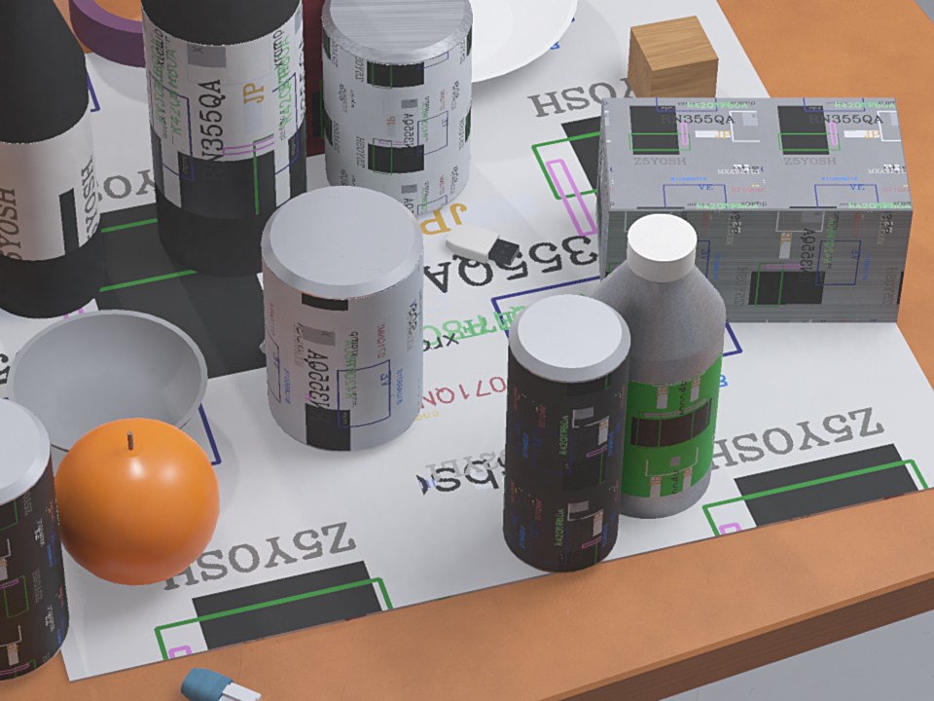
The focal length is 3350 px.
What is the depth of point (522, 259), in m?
1.68
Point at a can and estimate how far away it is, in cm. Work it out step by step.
Location: (343, 317)
Edge pixels: (341, 186), (341, 452)
Size in the image = 452 - 186 = 266 px
Physical size ≈ 12.6 cm
Depth = focal length × physical size / size in the image = 3350 × 12.6 / 266 = 158.7 cm
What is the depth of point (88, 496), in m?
1.48
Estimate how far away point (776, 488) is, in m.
1.57
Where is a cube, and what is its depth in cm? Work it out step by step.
Location: (672, 60)
Edge pixels: (628, 56), (717, 56)
Size in the image = 717 - 628 = 89 px
Physical size ≈ 4.9 cm
Depth = focal length × physical size / size in the image = 3350 × 4.9 / 89 = 184.4 cm
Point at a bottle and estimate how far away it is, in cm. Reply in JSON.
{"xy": [666, 367], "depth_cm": 148.2}
